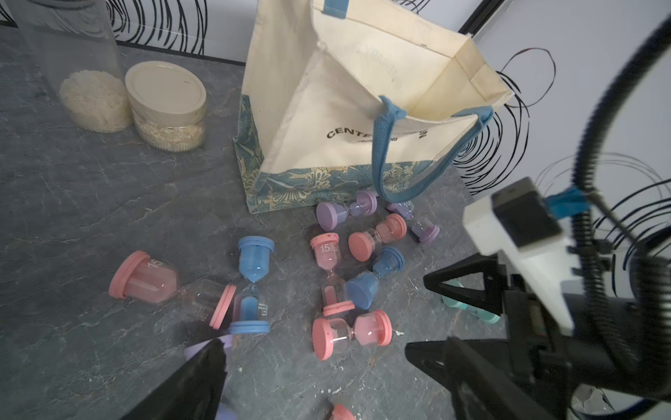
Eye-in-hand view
Is the canvas bag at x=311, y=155 left or right of the gripper, and by how much? 26 mm to the left
In the wrist camera image, does the gripper need to move up or down to point straight at the canvas bag? up
What distance separates the canvas bag from the camera? 274 mm
